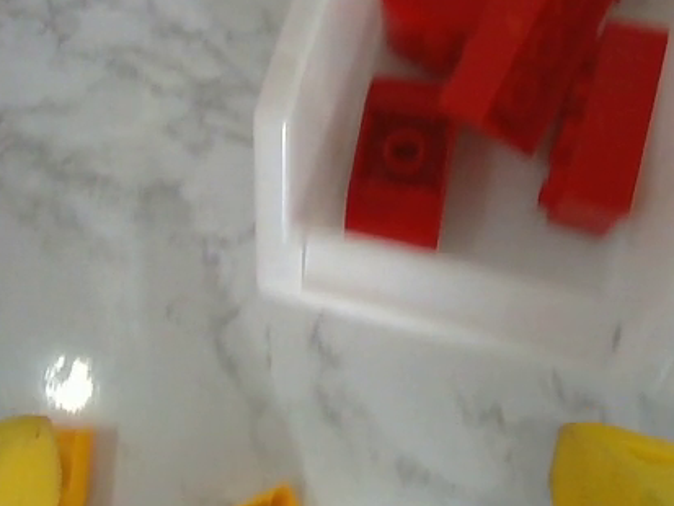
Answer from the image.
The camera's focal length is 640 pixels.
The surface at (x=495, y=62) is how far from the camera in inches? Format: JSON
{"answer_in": 7.7}
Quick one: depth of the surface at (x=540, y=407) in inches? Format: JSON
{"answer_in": 8.6}
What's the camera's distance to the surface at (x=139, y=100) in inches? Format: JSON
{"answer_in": 10.2}
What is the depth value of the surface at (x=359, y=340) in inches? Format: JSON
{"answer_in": 9.0}
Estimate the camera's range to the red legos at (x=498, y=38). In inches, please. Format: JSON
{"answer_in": 7.7}
